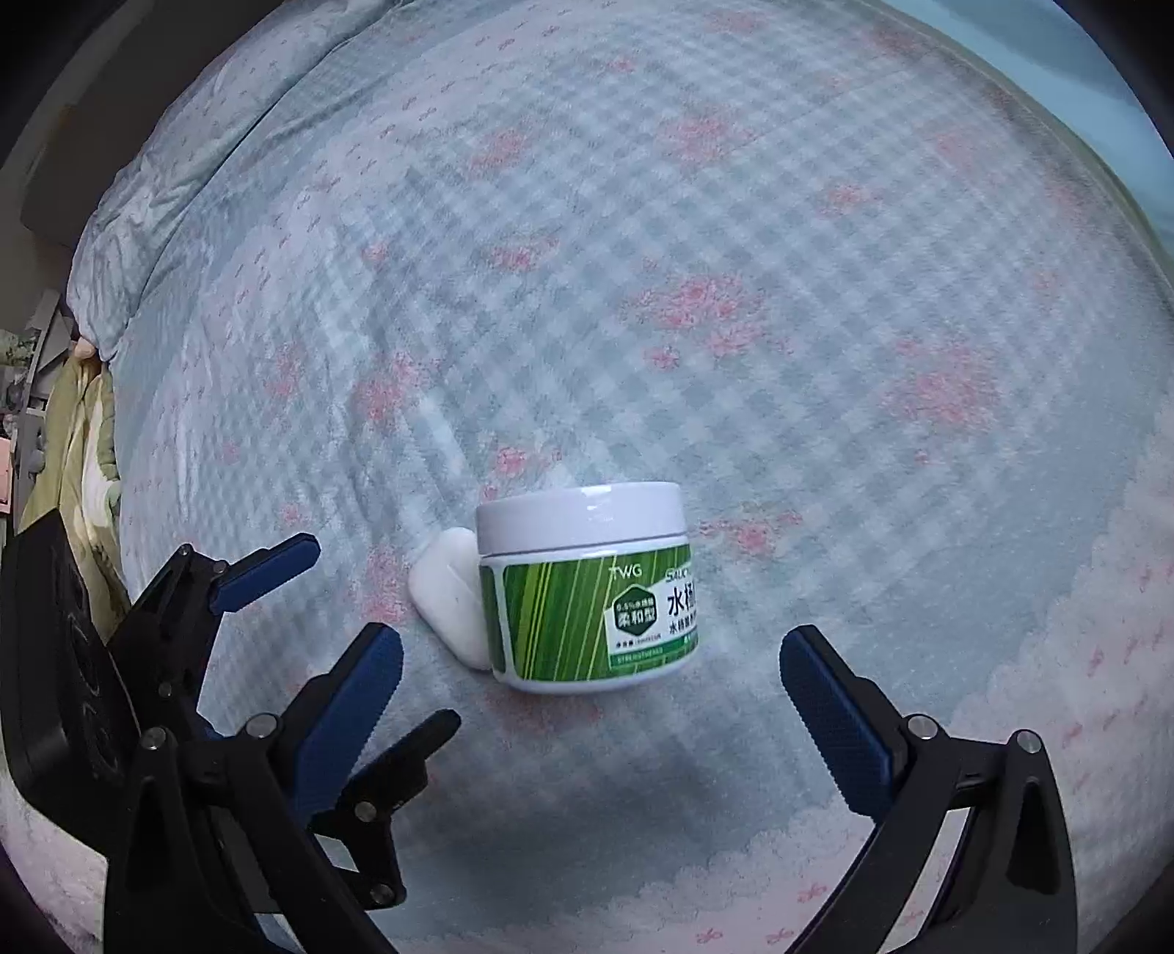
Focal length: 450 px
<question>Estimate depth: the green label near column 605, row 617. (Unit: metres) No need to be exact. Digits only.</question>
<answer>0.11</answer>
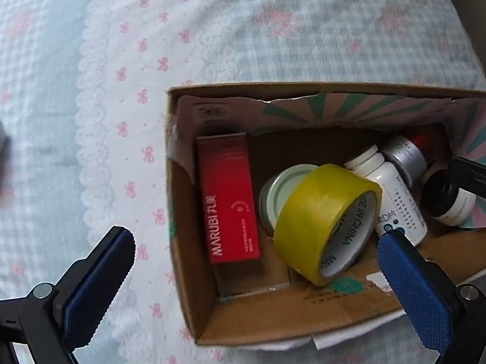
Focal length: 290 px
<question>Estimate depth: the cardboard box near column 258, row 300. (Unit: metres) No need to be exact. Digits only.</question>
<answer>0.22</answer>
